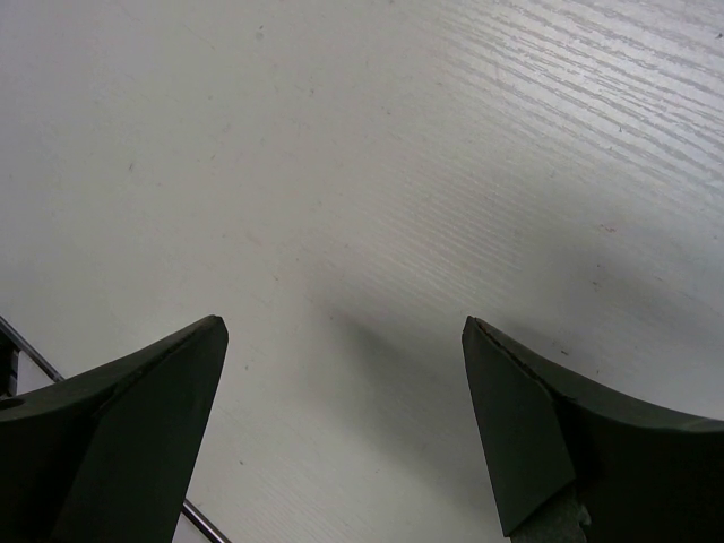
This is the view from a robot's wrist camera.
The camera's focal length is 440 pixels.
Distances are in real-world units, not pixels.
I'd like to know the distance between the spot at pixel column 347, row 60 and the spot at pixel column 559, row 317. Use a full sentence.
Measured in 3D, the distance from the spot at pixel column 347, row 60 to the spot at pixel column 559, row 317 is 5.6 in.
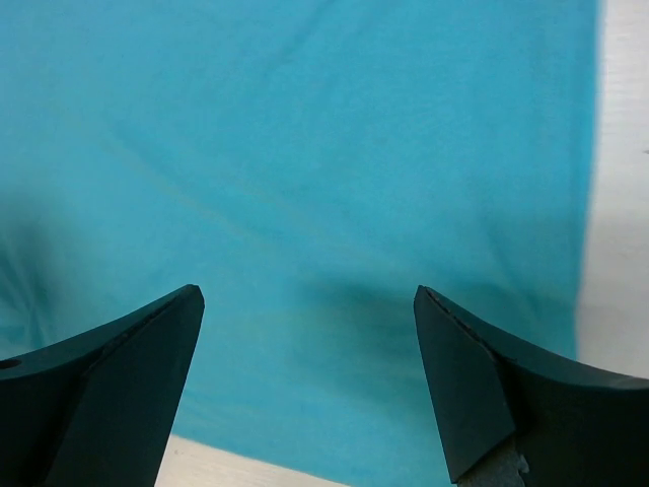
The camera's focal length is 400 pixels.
I'd like to know the distance between the spot at pixel column 454, row 69 and the spot at pixel column 438, row 31. Use a full sentence.
Measured in 3D, the distance from the spot at pixel column 454, row 69 to the spot at pixel column 438, row 31 is 0.8 in.
